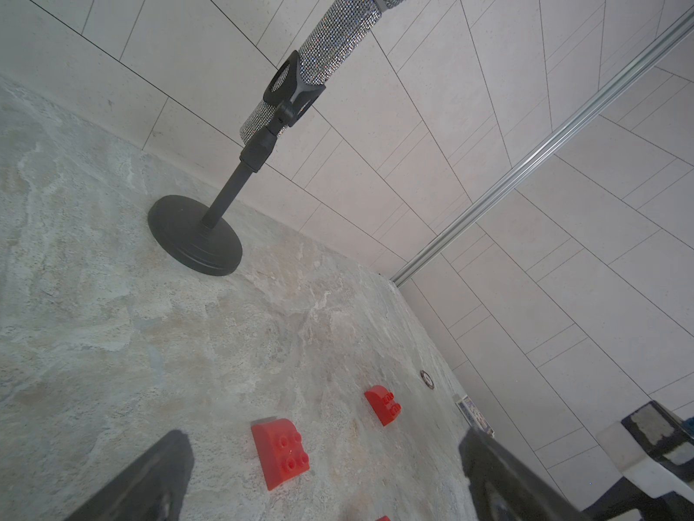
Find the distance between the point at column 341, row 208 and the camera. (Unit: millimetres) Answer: Maybe 635 millimetres.
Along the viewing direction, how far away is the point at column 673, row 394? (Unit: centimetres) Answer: Estimated at 57.5 centimetres.
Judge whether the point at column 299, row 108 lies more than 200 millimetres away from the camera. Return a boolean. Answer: True
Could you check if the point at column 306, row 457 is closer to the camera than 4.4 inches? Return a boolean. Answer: False
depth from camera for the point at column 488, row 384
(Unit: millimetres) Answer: 747 millimetres.
